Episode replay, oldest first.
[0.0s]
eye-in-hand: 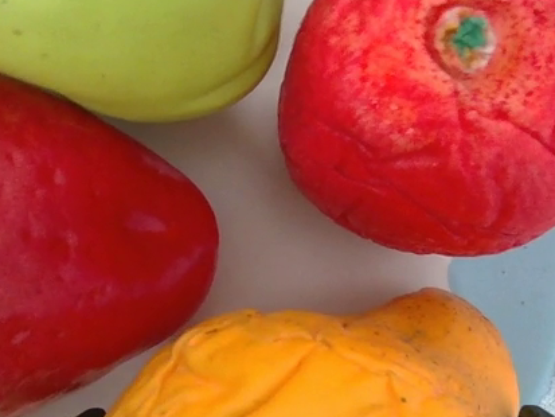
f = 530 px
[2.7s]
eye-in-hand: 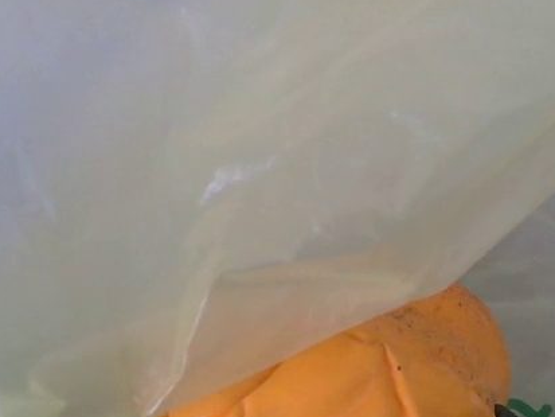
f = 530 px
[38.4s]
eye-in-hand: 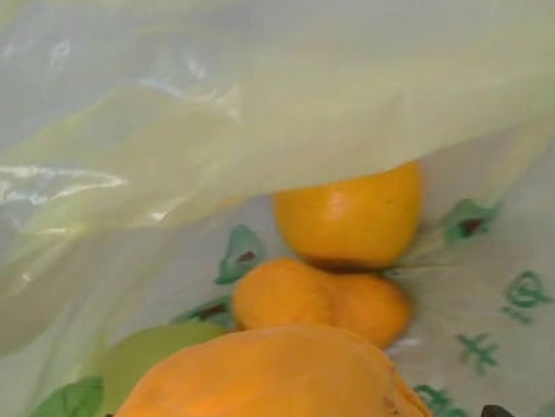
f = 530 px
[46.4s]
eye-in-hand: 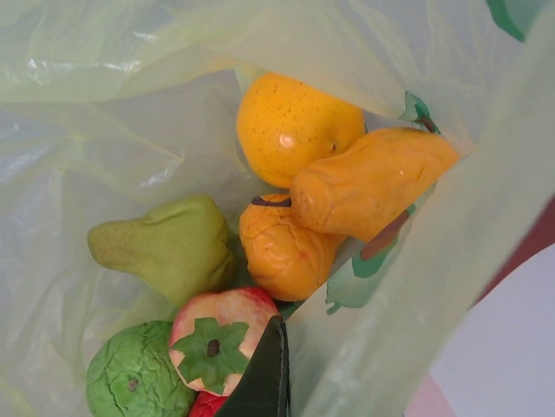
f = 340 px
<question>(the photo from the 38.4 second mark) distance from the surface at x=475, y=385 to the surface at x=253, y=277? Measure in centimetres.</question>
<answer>10.9</answer>
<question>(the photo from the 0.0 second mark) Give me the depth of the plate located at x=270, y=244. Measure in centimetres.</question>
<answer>12.1</answer>
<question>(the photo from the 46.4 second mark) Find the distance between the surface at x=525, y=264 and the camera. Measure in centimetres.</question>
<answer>20.5</answer>
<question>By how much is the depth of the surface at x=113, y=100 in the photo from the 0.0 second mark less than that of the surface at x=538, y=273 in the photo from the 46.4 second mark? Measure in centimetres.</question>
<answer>12.4</answer>
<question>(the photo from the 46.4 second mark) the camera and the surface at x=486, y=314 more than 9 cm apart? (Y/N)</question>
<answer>Y.</answer>
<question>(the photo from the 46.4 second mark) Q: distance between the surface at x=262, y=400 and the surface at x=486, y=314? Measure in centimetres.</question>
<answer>19.9</answer>
